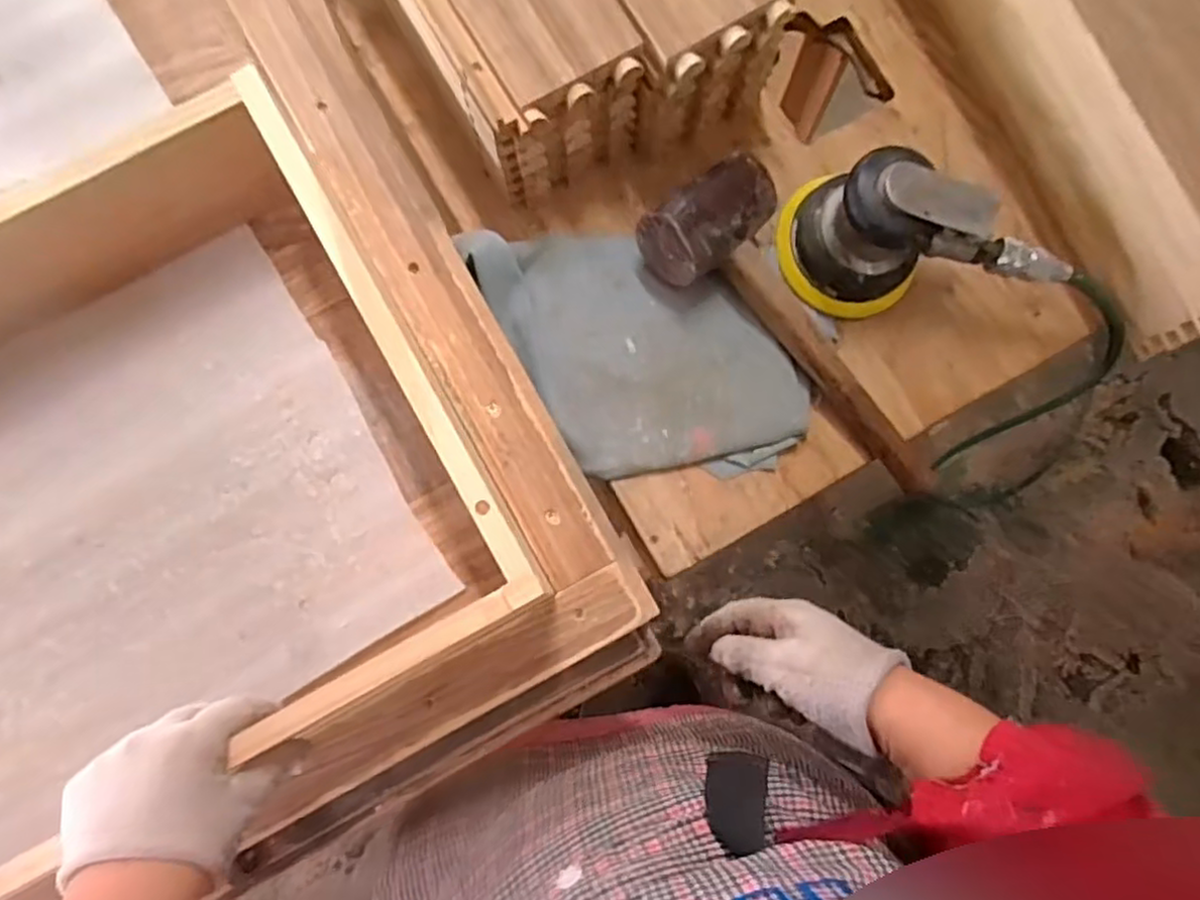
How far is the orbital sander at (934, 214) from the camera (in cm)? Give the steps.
Endpoints: (800, 299), (1053, 254)
True size ~ 19.4 cm
Size in pixels = sqrt((1053 - 800)**2 + (299 - 254)**2) = 257 px
Focal length ~ 700 px
Depth = focal length * true size / size in pixels = 700 * 19.4 / 257 = 52.8 cm
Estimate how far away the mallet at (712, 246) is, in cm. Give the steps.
Endpoints: (726, 158), (909, 493)
True size ~ 28.9 cm
Size in pixels = sqrt((909 - 726)**2 + (493 - 158)**2) = 382 px
Depth = focal length * true size / size in pixels = 700 * 28.9 / 382 = 53.0 cm
